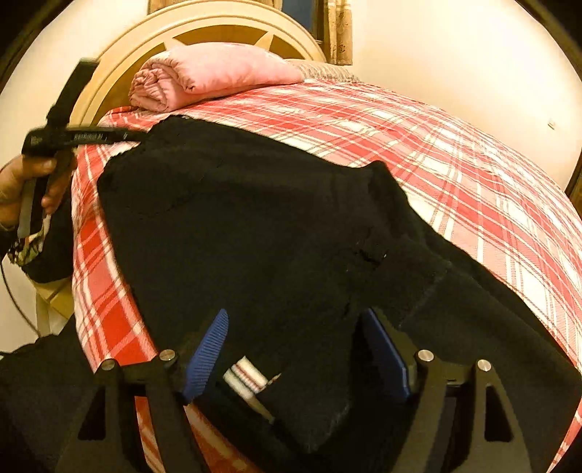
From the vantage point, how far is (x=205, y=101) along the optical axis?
19.73 inches

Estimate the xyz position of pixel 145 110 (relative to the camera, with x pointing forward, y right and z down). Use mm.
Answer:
(528, -502, -479)

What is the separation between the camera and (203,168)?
0.573ft

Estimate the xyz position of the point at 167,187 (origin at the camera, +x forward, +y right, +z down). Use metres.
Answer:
(0.167, -0.107, -0.054)

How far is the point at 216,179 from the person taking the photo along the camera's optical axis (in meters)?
0.165

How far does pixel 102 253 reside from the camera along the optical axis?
0.533 ft

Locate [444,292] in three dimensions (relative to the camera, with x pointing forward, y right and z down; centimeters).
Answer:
(10.8, 9.0, 2.5)

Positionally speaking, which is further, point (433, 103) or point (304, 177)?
point (433, 103)

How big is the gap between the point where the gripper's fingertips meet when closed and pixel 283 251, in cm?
3.6

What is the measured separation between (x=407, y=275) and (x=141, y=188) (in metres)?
0.226

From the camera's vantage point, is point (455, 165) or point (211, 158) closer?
point (211, 158)

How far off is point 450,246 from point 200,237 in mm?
184

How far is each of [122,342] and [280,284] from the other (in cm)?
12.1

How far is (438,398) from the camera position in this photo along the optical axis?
0.042m

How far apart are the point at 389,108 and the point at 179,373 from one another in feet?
2.385

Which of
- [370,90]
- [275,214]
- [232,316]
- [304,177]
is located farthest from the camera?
[370,90]

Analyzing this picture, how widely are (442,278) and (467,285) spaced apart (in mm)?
22

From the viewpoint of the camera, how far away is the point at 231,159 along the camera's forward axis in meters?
0.185

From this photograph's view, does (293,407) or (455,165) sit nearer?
(293,407)

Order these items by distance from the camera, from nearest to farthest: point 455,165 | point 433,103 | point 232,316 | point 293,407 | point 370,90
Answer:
point 293,407
point 232,316
point 455,165
point 370,90
point 433,103

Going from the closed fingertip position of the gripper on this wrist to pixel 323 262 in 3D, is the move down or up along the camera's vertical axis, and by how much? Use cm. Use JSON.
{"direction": "up", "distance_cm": 2.9}

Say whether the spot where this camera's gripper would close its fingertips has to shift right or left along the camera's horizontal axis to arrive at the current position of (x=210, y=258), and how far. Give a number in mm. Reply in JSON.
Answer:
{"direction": "left", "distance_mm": 51}

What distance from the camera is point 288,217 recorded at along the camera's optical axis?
144 millimetres

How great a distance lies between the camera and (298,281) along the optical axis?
0.117 metres

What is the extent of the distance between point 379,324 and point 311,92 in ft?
2.363

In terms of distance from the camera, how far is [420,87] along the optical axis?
4.109 ft

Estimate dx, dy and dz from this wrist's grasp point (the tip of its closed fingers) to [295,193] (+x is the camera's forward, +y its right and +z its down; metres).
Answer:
(0.024, 0.002, -0.076)
